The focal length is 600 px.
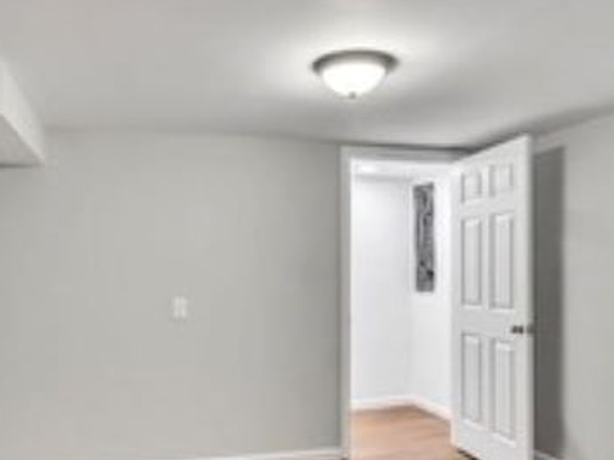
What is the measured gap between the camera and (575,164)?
367 centimetres

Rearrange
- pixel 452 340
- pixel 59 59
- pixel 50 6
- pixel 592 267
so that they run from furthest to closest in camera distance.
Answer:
pixel 452 340
pixel 592 267
pixel 59 59
pixel 50 6

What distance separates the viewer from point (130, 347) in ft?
11.9

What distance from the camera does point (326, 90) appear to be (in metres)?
2.92

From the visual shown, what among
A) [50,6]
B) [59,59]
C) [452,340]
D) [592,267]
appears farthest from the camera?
[452,340]

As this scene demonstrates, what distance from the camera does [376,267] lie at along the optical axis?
576 cm

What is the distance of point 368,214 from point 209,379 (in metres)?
2.62

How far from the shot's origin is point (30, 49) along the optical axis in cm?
229

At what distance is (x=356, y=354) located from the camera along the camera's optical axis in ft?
18.5

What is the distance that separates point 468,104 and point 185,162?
1736mm

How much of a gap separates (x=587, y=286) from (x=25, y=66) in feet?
10.4

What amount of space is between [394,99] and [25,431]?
2840 mm

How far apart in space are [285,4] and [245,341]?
2388 mm

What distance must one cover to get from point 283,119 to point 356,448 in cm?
238

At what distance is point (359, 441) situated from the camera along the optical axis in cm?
441

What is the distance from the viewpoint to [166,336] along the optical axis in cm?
368

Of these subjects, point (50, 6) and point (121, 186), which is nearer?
point (50, 6)

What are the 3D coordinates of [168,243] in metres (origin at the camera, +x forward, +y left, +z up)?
(3.73, 0.88, -0.09)

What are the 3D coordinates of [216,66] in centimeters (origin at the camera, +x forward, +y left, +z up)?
(255, 39, 69)

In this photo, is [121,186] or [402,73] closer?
[402,73]

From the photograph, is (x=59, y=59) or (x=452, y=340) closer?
(x=59, y=59)

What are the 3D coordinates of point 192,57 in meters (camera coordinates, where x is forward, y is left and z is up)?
(2.44, 0.47, 0.70)

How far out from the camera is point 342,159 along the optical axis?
13.4ft
